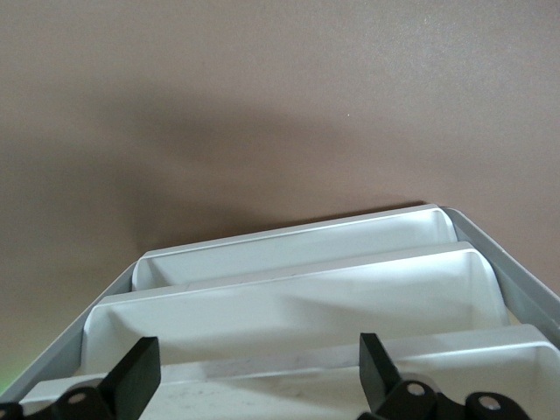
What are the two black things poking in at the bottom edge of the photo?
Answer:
The gripper's fingers
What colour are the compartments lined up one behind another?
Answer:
White
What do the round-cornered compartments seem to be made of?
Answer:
They seem to be made of smooth plastic.
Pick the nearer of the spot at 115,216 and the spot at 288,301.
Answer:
spot at 288,301
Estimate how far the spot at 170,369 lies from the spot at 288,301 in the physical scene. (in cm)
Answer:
8.2
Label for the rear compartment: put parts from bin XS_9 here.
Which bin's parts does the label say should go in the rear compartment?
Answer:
The label says parts from bin XS_9 go there.
